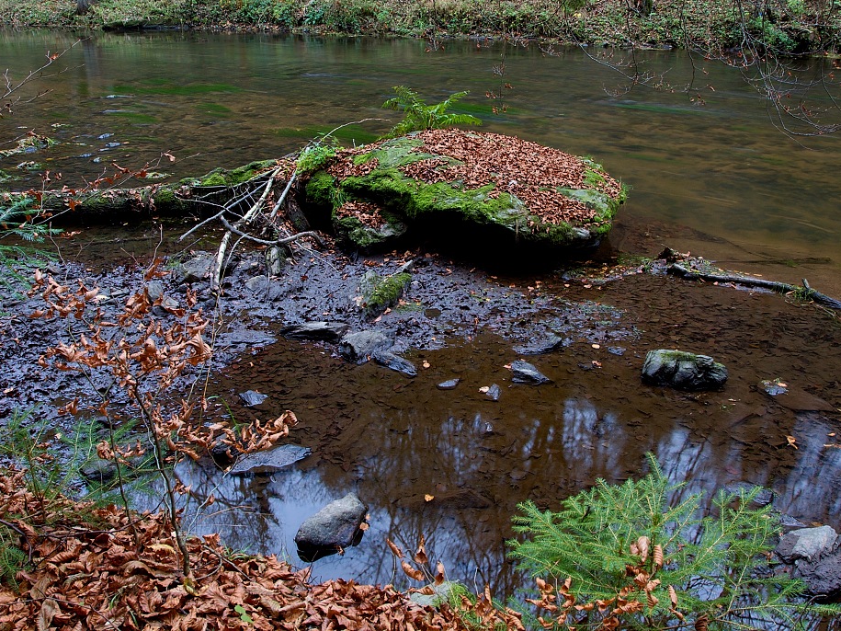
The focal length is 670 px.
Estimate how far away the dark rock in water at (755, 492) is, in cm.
363.4
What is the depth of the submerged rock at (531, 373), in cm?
473.4
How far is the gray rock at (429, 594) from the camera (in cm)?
291.4
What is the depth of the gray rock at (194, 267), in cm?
609.8
